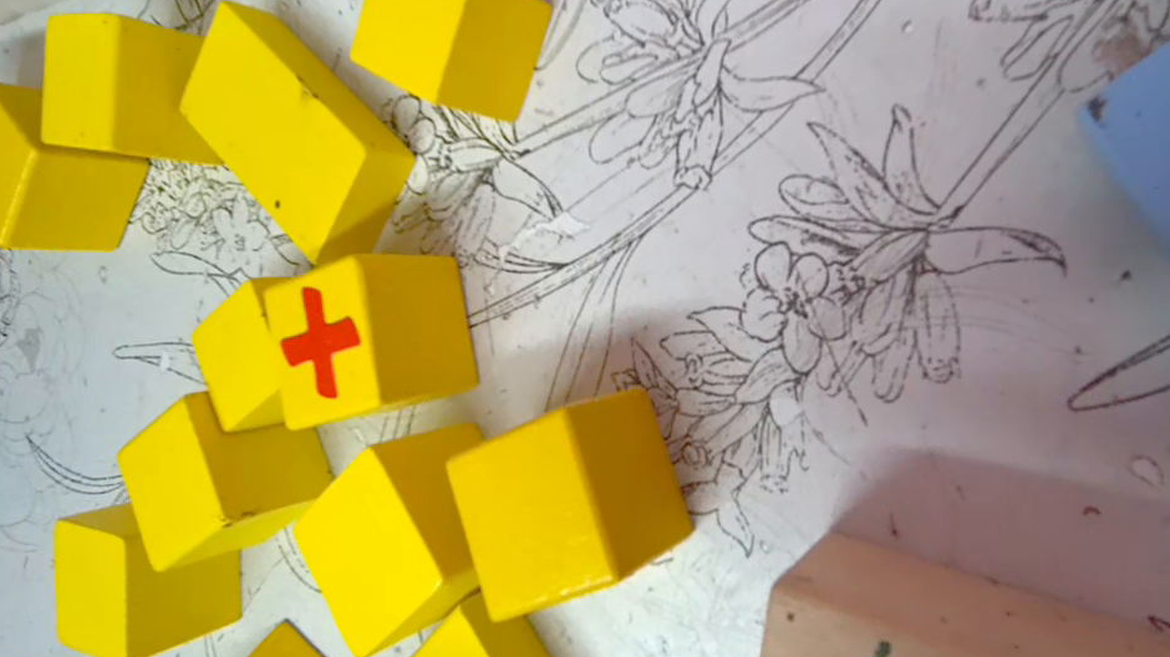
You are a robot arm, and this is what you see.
Q: Copying the photo's arrangement of the yellow cube at (566, 493) and the yellow block at (301, 141) onto a shelf, which side would the yellow cube at (566, 493) occupy, right or left?
1: right
2: left
A: 1
Q: Cutting a strip off one side of this photo to lose the yellow cube at (566, 493) but keep the yellow block at (301, 141), which side should I cut, left or right?
1: right
2: left
A: 1
